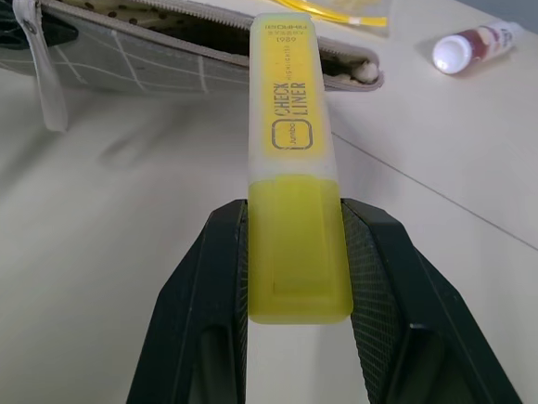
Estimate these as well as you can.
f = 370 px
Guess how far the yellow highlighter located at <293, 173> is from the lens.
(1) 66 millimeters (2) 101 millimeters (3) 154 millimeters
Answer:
2
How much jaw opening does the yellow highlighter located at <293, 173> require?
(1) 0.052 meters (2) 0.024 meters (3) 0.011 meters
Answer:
2
